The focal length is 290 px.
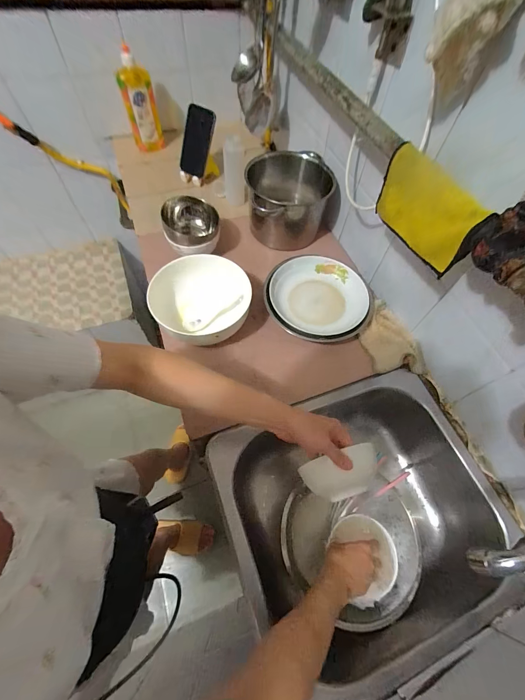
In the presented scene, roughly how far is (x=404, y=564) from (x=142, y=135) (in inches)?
45.61

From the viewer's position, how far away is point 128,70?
707mm

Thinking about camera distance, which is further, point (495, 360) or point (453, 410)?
point (453, 410)

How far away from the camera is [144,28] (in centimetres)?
67.2

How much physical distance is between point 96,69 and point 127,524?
3.203 ft

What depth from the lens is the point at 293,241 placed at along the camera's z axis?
2.242ft

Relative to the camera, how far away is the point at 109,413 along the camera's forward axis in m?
1.270

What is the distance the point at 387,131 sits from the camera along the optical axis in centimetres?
40.2

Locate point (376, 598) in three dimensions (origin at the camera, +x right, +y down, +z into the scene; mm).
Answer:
(177, 385, 442)

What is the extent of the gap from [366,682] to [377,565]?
138 mm

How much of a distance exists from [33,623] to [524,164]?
608mm

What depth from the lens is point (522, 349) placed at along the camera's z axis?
37.3 centimetres

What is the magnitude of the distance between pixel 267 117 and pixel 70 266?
867mm

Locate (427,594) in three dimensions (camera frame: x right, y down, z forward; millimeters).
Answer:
(260, 383, 446)

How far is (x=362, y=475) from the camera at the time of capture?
40.1 cm

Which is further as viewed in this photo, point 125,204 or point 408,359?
point 125,204

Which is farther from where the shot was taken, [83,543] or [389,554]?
[389,554]

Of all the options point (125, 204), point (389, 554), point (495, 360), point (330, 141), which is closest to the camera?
point (495, 360)

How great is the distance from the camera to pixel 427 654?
359 millimetres

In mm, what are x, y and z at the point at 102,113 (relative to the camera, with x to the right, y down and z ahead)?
(-427, -631, 791)

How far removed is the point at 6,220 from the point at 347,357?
3.727 ft

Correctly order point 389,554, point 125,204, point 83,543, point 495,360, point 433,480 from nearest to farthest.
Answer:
point 83,543
point 495,360
point 389,554
point 433,480
point 125,204

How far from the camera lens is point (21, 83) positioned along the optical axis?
70.4cm
